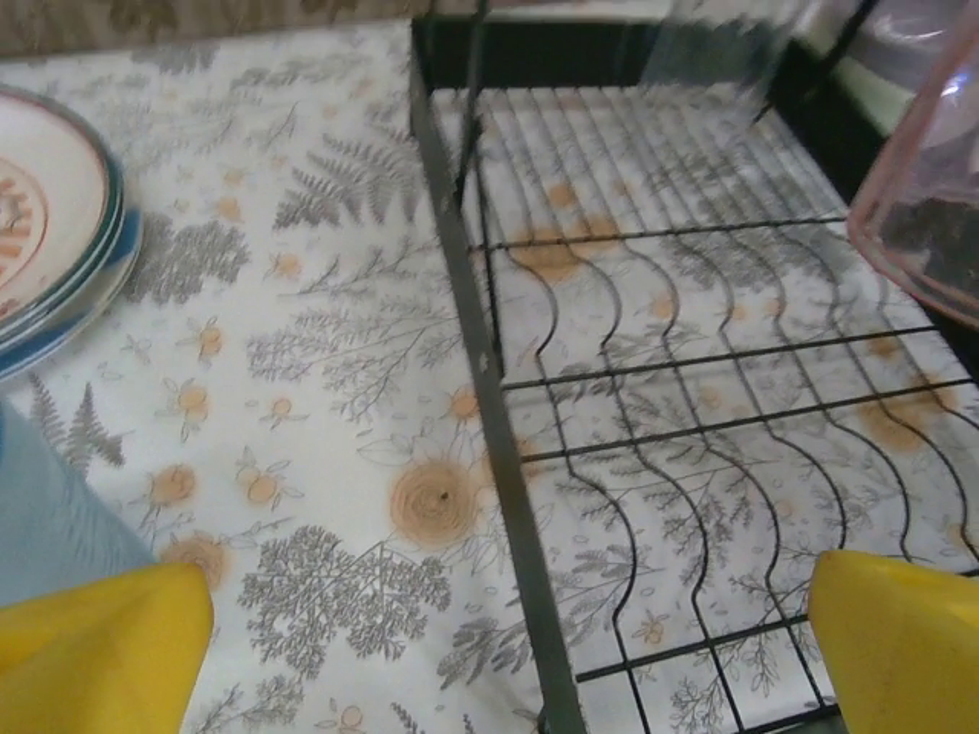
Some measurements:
- to point at the dish rack at (497, 83) how must the gripper move in left right and up down
[A] left: 0.001 metres, up: 0.070 metres
[B] left: 0.001 metres, down: 0.070 metres
- [A] left: 0.001 metres, up: 0.070 metres
- How far the fingers are from the plate at (103, 286)?
[A] 0.562 metres
[B] 1.108 metres
[C] 0.285 metres
- [C] 0.285 metres
- Robot self-check: advance 0.8 metres in gripper direction; still short of the dish rack at (497, 83)?
[A] No
[B] Yes
- [A] No
